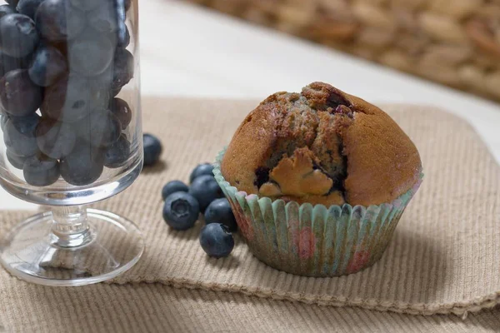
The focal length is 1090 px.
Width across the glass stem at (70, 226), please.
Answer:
about 1.3 centimeters
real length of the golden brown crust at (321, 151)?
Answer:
about 6.4 centimeters
